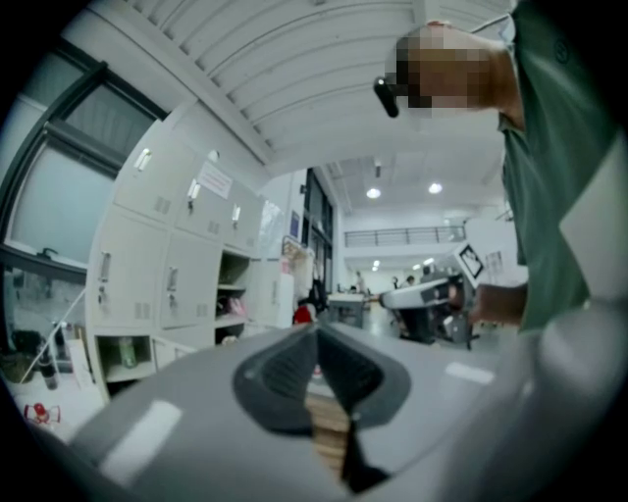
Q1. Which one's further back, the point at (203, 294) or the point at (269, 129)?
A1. point at (269, 129)

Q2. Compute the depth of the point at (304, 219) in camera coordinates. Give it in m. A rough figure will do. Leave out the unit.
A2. 3.8

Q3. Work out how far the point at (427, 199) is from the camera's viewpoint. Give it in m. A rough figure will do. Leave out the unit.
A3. 5.7

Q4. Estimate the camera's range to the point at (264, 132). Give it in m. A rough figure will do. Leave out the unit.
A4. 1.5

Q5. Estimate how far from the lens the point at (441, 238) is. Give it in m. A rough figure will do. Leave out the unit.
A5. 5.4

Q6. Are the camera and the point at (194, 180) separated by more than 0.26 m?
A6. yes

